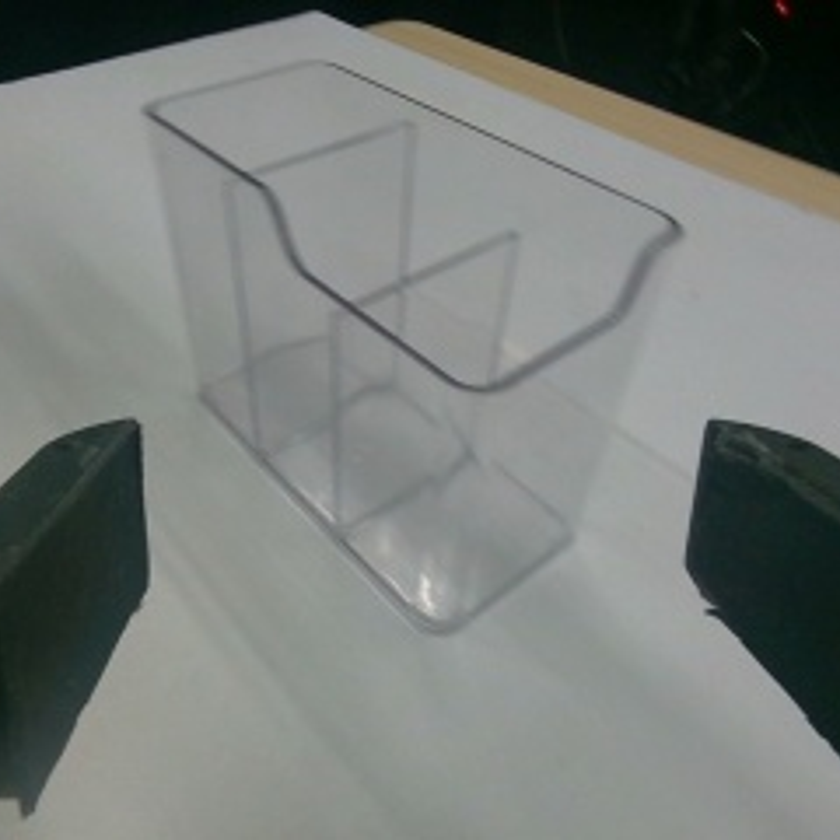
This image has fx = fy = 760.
Tell me the width of the container at column 414, row 271 in the real world. (Unit: metres)

Best guess: 0.132 meters.

depth of the container at column 414, row 271
(Unit: metres)

0.239 meters, roughly.

